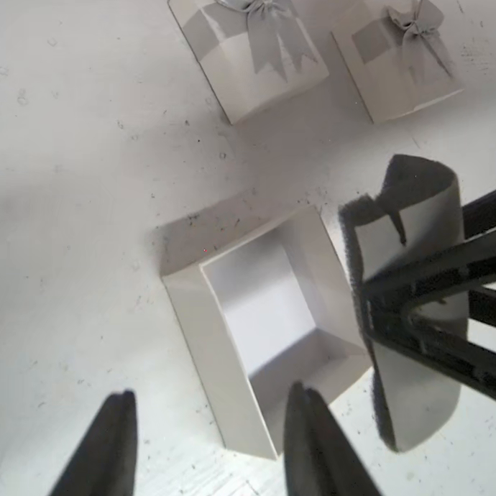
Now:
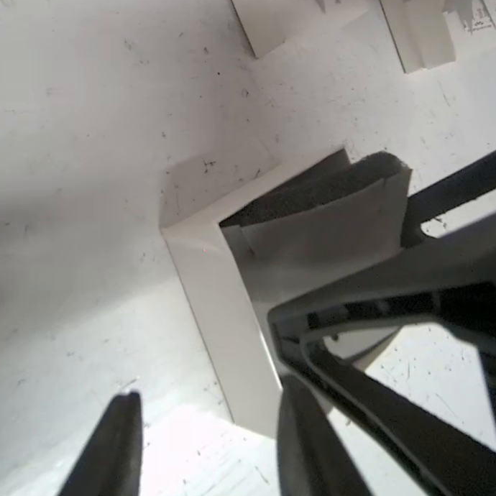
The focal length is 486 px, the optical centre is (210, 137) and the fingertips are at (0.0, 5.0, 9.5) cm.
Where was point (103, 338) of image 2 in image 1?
[108, 368]
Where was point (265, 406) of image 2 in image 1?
[251, 428]
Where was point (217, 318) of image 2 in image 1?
[209, 350]
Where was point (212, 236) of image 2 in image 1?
[201, 280]
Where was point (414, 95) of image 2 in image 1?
[383, 142]
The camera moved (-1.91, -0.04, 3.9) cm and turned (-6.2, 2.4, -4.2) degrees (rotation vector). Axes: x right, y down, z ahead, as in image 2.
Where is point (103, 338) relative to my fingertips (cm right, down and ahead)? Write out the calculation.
In image 1: (108, 368)
Lens distortion: small, but non-square pixels can throw off triangulation
Depth ≈ 15.4 cm
Right of the camera ≈ -3.4 cm
Down from the camera ≈ 6.0 cm
Offset = (right, down, depth) - fingertips = (-3.4, 6.0, 15.4) - (0.0, 5.0, 9.5) = (-3.4, 1.0, 5.9) cm
Would closing now pinch that exact spot? no
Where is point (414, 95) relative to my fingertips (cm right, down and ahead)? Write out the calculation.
In image 1: (383, 142)
Lens distortion: small
Corrected for the turn = (383, 142) rotated by (6.2, -2.4, 4.2) degrees = (362, 101)
Disparity in x = 362 - 414 = -52 px
Pixels from centre = 362 - 210 = 152 px
Depth = (focal length · move right - pixels from centre · move ahead) / disparity = (486 · (-1.91) - 152 · 3.9) / (-52) = (-928.26 - 592.8) / (-52) = -1521.06 / (-52) = 29.3 cm
Right of the camera ≈ 12.3 cm
Down from the camera ≈ -2.3 cm
Offset = (right, down, depth) - fingertips = (12.3, -2.3, 29.3) - (0.0, 5.0, 9.5) = (12.3, -7.3, 19.8) cm
Would closing now pinch that exact spot? no
